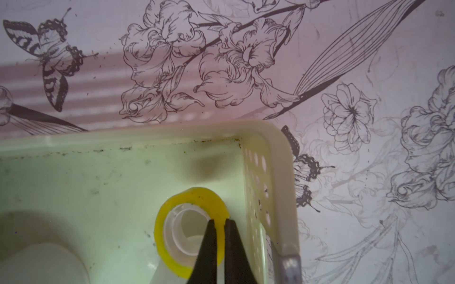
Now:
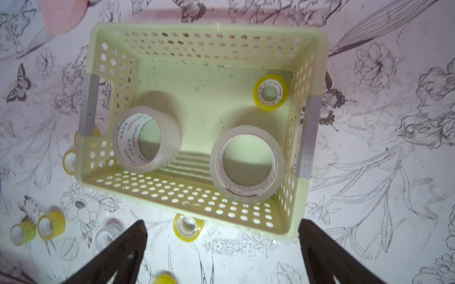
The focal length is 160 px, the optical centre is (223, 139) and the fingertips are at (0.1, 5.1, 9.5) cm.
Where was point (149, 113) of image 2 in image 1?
out of view
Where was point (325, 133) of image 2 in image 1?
[304, 218]
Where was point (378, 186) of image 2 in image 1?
[380, 271]
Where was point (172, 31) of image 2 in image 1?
out of view
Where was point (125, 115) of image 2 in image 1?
out of view
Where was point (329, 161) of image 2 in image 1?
[316, 254]
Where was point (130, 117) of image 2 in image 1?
out of view
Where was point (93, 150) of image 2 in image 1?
out of view
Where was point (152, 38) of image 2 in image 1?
out of view
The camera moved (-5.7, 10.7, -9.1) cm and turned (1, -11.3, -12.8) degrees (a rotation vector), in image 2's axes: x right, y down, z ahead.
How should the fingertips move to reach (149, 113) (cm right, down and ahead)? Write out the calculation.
Same point in image 1: out of view, so can't triangulate
Depth by eye ≈ 23.8 cm
Right of the camera ≈ -10.9 cm
Down from the camera ≈ -3.7 cm
Offset = (right, down, depth) - fingertips = (-10.9, -3.7, 23.8) - (0.1, 5.1, 9.5) = (-11.0, -8.8, 14.3) cm
Between the fingers? no
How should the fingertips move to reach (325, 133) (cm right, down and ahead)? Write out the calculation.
Same point in image 1: (304, 218)
Lens distortion: small
With the camera's turn undone = (304, 218) rotated by (-1, 11.3, 12.8) degrees = (326, 253)
Shift in y = 253 - 133 = 120 px
Pixels from centre = 253 - 139 = 114 px
Depth = (focal length · move down - pixels from centre · move ahead) / shift = (160 · 10.7 - 114 · (-9.1)) / 120 = (1712 - (-1037.4)) / 120 = 2749.4 / 120 = 22.9 cm
Right of the camera = (x - centre x) · depth / focal length = (325 - 223) · 22.9 / 160 = 14.6 cm
Down from the camera = (y - centre y) · depth / focal length = (133 - 139) · 22.9 / 160 = -0.9 cm
Offset = (right, down, depth) - fingertips = (14.6, -0.9, 22.9) - (0.1, 5.1, 9.5) = (14.5, -6.0, 13.4) cm
Between the fingers? no
